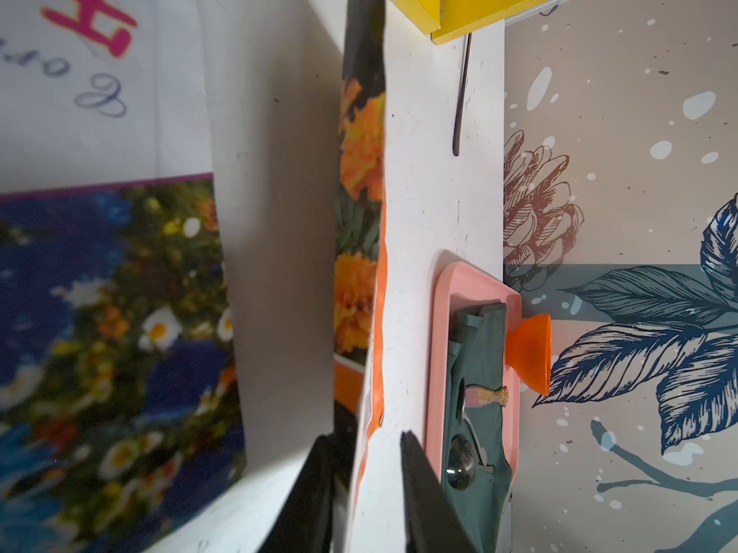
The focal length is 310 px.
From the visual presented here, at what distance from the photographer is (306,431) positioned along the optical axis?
0.425 feet

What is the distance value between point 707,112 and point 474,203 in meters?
0.365

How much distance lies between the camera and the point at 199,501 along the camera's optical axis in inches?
3.54

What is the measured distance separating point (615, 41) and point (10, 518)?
2.311 feet

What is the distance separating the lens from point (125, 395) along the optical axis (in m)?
0.075

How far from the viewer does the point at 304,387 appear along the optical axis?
12.9 cm

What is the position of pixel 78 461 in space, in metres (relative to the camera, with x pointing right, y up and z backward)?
(-0.063, -0.038, -0.068)

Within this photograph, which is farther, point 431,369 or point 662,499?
point 662,499

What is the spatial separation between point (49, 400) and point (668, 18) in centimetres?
70.7

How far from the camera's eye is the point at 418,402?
224 mm

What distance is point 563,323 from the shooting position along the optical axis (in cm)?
51.0

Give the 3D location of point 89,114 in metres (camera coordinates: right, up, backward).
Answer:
(-0.063, 0.034, -0.069)

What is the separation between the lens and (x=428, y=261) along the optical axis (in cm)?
23.6

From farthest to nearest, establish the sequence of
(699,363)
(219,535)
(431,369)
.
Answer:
(699,363) → (431,369) → (219,535)

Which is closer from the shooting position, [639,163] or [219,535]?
[219,535]

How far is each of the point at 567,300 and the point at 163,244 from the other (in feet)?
1.862

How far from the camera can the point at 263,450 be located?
0.112 meters

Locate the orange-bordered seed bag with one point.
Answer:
(378, 335)
